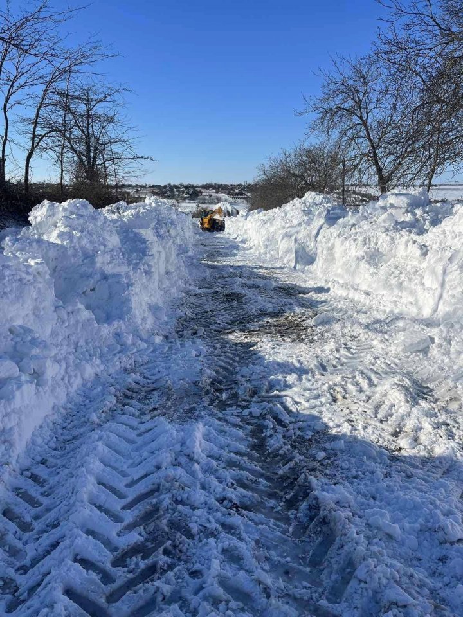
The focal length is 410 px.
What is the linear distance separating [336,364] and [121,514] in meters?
3.45

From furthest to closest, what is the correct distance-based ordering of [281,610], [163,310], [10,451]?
[163,310]
[10,451]
[281,610]

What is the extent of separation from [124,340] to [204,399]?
185cm

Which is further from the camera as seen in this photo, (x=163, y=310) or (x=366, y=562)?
(x=163, y=310)

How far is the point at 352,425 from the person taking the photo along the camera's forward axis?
4109 mm

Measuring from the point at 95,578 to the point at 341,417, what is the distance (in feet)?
8.90

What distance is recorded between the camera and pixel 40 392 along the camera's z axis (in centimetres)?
412

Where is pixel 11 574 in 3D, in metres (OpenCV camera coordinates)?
(-1.35, 1.63, 2.52)

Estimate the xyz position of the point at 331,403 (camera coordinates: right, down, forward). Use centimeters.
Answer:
(112, 106, 459)

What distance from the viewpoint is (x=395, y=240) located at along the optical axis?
8.67 m

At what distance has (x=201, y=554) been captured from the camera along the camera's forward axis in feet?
8.61

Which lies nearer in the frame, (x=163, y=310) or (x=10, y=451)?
(x=10, y=451)

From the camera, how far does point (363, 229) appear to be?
403 inches

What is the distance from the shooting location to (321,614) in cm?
230

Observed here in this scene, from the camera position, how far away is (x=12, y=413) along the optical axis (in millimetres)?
3643

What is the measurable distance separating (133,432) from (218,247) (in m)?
17.8

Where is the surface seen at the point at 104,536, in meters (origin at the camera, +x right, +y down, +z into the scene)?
(-0.86, 1.55, 2.79)

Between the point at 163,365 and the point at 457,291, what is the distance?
4.40 metres

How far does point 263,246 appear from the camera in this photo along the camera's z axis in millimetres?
18328

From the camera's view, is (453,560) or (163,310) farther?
(163,310)

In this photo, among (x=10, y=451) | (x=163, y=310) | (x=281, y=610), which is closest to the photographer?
(x=281, y=610)

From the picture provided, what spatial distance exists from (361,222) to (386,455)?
8.36 m

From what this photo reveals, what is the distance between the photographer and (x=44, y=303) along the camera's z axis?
5137 millimetres
